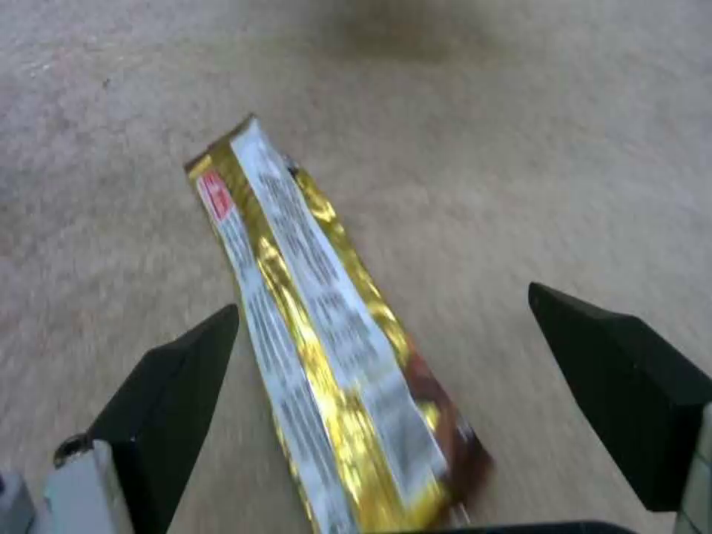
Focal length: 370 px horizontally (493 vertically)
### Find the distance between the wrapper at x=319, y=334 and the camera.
176mm

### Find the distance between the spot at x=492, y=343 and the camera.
193mm

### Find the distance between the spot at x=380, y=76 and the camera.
300mm

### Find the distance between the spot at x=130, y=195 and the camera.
219mm

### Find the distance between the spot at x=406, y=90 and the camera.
293mm

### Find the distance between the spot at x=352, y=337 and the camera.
178mm

